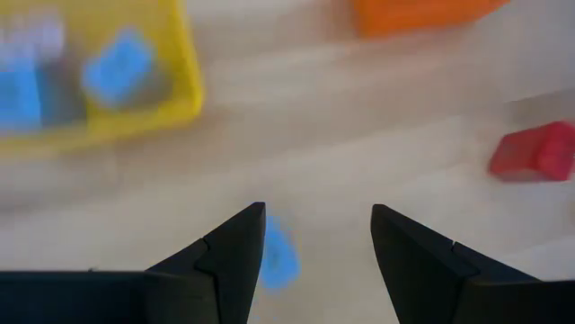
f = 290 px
In the gripper frame, the vertical correction needed to align with the yellow tray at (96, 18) is 8.9 centimeters up.
In the gripper frame, the vertical correction needed to align with the light blue block at (117, 72) is 4.7 centimeters up.
Relative to the end effector, the light blue block at (117, 72) falls on the left.
With the gripper as reference, the yellow tray sits to the left.
